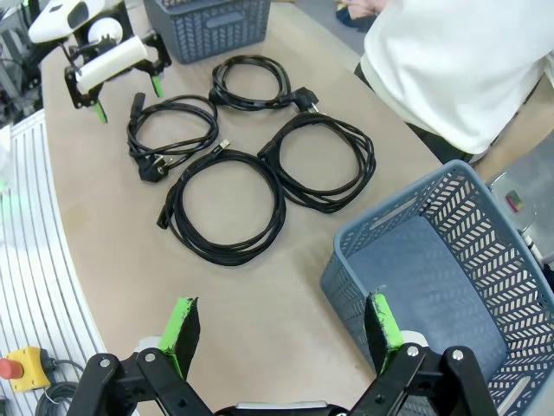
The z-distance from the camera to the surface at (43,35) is 8.7 in.
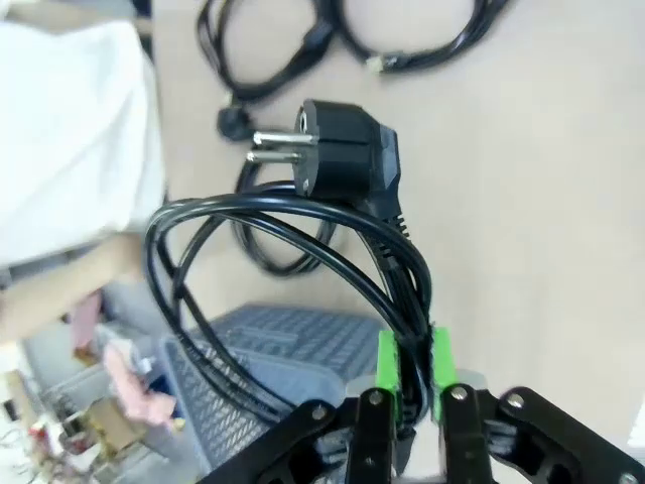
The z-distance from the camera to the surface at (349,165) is 4.7 in.
